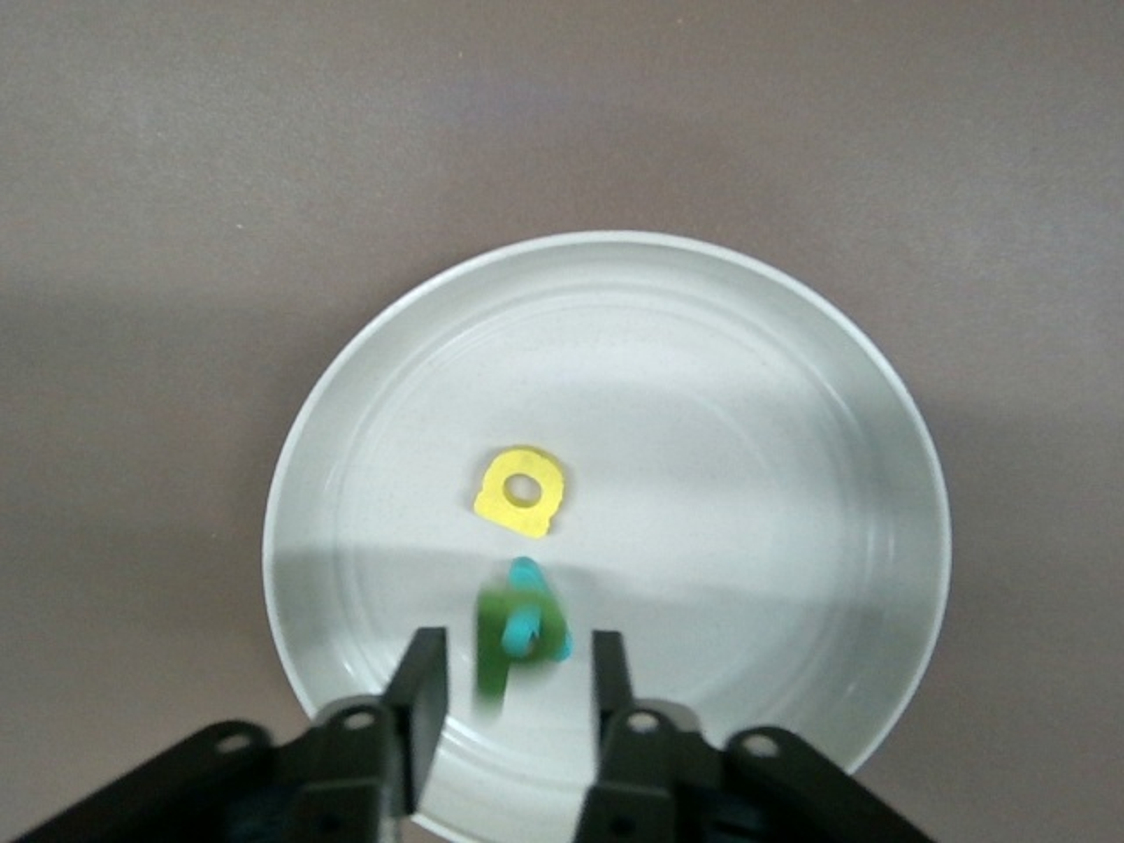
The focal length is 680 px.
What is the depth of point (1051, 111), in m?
0.196
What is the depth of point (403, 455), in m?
0.206
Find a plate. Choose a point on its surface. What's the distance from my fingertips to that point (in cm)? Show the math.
Where the fingertips would meet: pixel (521, 671), depth ≈ 16.4 cm
Plate: pixel (750, 522), depth ≈ 21.5 cm
Ahead = object depth - fingertip depth = 21.5 - 16.4 = 5.1 cm
Right of the fingertips ≈ 6.9 cm
Down from the fingertips ≈ -2.9 cm
Straight-line distance = √(ahead² + right² + down²) = √(5.1² + 6.9² + (-2.9)²) = 9.1 cm
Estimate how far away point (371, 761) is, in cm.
10.7
